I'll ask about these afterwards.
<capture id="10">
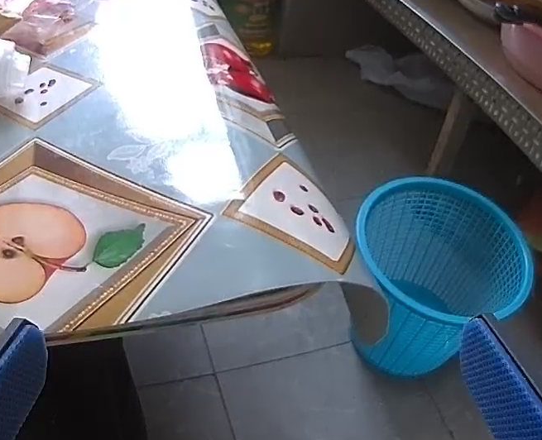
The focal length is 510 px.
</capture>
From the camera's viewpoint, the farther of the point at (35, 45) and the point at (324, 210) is the point at (35, 45).
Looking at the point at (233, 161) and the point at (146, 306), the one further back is the point at (233, 161).
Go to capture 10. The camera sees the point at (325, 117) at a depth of 1169 millimetres.
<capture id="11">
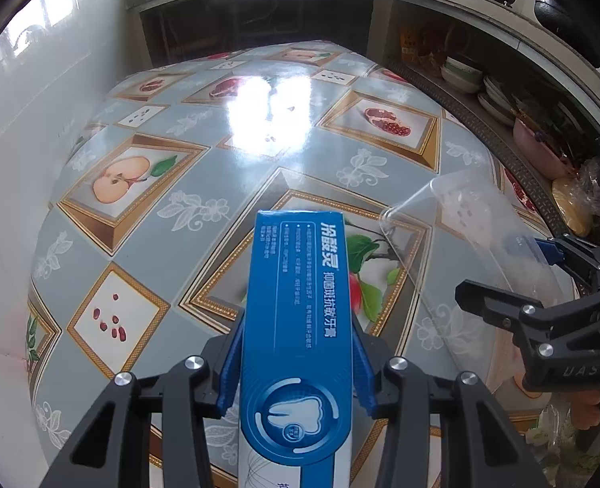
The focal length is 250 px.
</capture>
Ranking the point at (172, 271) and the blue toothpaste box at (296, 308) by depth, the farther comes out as the point at (172, 271).
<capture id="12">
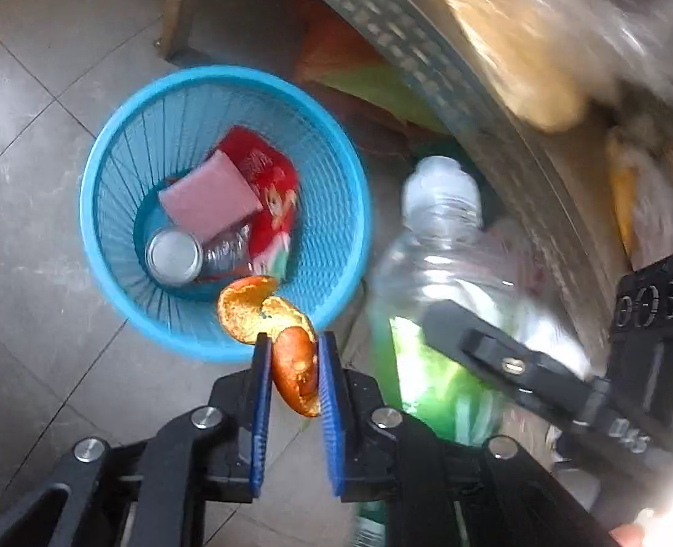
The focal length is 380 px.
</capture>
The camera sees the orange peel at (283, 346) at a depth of 116 millimetres.
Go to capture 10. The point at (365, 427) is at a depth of 671 millimetres.
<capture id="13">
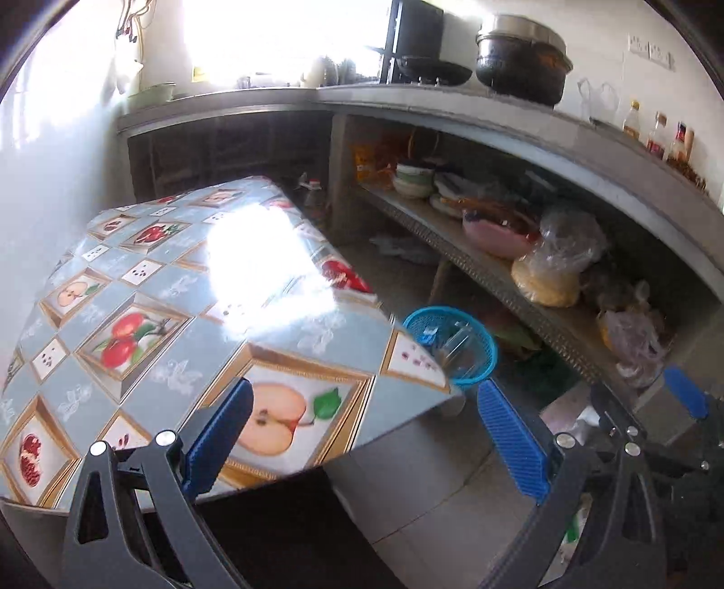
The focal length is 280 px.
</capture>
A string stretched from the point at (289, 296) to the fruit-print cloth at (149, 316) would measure 181 millimetres.
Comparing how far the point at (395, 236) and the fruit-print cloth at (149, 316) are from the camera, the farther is the point at (395, 236).
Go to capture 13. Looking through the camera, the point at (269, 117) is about 1187 millimetres away.
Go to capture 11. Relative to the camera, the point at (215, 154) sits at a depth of 208 millimetres.
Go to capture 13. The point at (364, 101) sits 745 millimetres from the camera.
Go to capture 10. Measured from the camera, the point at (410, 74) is 1260 millimetres away.
